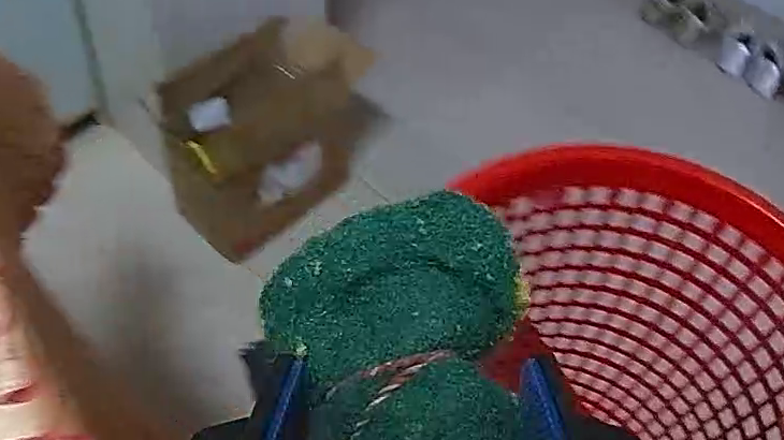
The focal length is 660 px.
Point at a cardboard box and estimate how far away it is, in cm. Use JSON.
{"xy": [246, 175], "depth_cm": 91.5}
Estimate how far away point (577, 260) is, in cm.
29.2
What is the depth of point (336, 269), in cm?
13.7
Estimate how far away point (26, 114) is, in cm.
46.3
